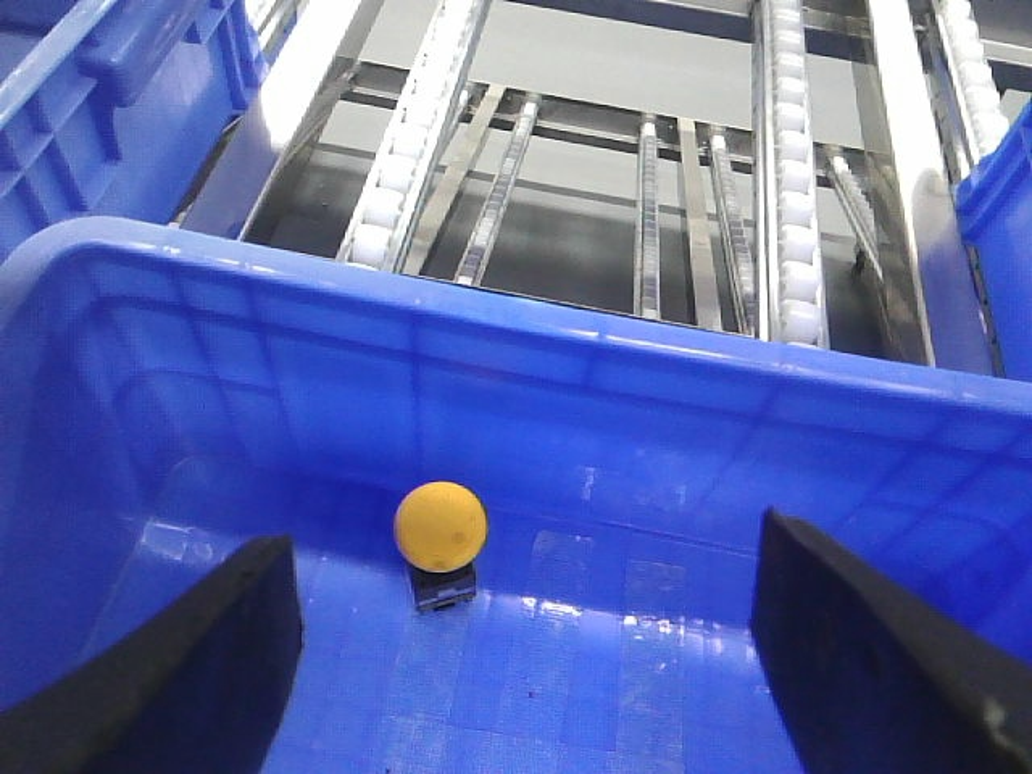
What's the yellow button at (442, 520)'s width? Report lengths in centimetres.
3.8
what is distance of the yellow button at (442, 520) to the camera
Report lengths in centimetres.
33.3
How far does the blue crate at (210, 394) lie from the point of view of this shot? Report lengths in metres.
0.368
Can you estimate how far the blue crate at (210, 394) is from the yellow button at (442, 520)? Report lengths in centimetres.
12.7
